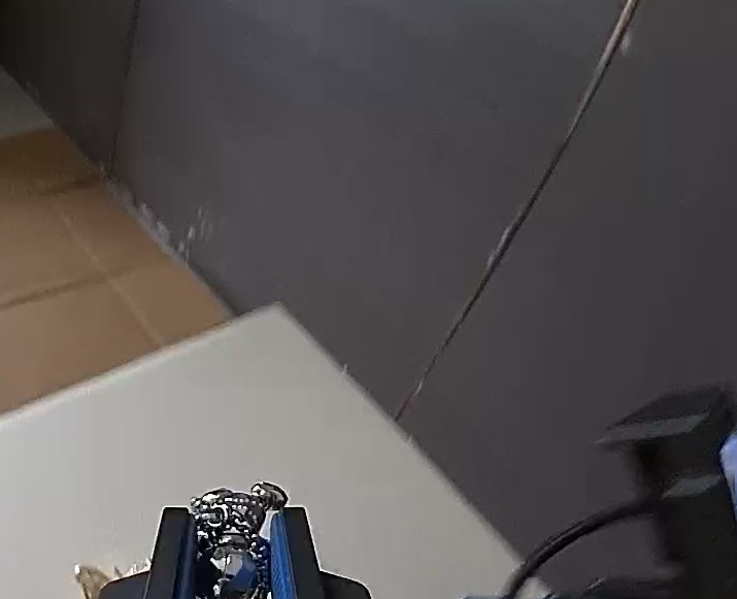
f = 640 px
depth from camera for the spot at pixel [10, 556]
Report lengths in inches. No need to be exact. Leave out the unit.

8

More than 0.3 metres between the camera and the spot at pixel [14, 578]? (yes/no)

no

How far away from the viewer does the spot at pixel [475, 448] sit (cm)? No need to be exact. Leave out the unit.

73

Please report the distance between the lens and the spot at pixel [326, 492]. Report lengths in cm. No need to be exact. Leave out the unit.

29

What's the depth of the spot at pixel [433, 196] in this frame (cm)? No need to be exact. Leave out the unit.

68

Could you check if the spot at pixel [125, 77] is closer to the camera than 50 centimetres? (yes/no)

no

